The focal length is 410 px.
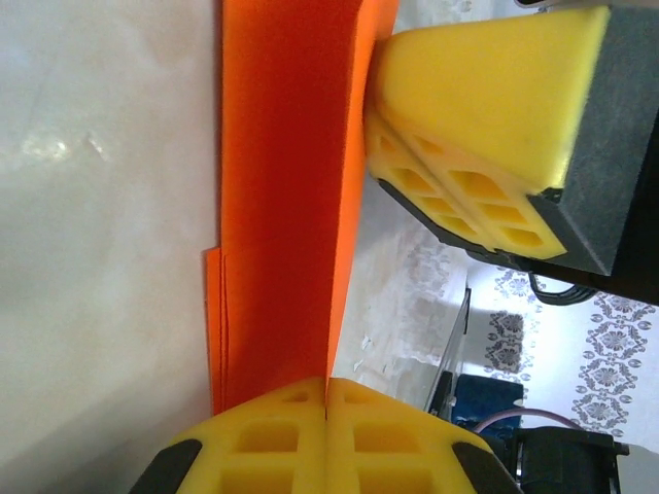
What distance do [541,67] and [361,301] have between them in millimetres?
105

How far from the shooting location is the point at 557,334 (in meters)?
0.59

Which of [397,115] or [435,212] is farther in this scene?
[435,212]

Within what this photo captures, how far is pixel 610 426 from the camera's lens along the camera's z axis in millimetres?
593

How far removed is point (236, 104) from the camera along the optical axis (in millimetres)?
69

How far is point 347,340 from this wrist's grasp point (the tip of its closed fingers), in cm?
5.6

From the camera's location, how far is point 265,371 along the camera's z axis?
86mm

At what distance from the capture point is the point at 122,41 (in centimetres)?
5.3

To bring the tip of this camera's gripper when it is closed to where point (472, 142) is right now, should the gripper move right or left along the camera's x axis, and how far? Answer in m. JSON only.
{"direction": "right", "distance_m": 0.026}

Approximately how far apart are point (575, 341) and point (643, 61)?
2.014 ft

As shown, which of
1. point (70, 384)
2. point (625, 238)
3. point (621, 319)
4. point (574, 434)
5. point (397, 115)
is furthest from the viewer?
point (621, 319)

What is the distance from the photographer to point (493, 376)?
0.66 metres

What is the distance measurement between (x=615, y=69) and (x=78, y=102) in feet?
0.29

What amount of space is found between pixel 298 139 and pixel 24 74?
4.0cm

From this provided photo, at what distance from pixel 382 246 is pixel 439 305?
195mm

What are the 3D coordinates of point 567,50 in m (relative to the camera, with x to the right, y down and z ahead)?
(0.043, -0.035, 0.070)

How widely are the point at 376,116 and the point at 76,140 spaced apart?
5.2cm

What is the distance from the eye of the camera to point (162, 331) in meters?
0.07

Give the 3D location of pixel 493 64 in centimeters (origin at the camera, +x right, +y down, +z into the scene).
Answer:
(3.1, -3.3, 7.2)

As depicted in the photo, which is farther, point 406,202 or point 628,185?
point 406,202

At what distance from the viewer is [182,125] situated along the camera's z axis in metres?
0.07

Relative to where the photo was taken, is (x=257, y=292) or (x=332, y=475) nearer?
(x=332, y=475)

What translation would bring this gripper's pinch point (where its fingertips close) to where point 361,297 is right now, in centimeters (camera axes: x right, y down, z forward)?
(1.4, -1.6, 6.5)

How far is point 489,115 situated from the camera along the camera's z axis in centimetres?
7.2

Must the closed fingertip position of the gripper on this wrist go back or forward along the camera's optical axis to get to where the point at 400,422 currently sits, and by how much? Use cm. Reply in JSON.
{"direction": "back", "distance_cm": 2.2}

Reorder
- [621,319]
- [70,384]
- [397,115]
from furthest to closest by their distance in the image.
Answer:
[621,319] > [397,115] > [70,384]

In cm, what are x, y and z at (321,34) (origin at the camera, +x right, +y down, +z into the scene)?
(0.0, -3.5, 6.5)
